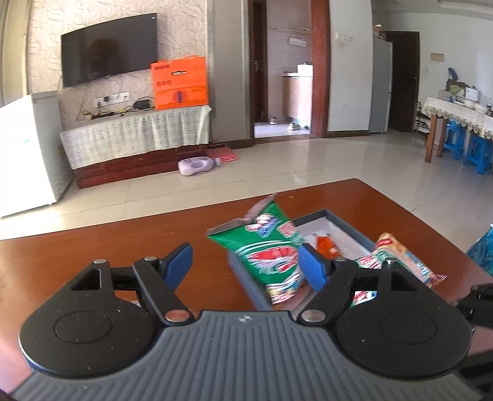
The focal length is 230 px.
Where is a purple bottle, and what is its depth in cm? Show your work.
Pixel: (190, 166)
Endpoints: (178, 169), (220, 160)
Span in the image = sqrt((220 - 178)^2 + (169 - 160)^2) = 43 px
True span ≈ 34.6 cm
Distance = focal length * true span / span in the image = 230 * 34.6 / 43 = 185.1 cm
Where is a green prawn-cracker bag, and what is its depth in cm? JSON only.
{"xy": [266, 240], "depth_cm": 23.5}
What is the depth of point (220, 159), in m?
1.910
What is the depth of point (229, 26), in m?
1.748
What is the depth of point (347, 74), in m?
2.446
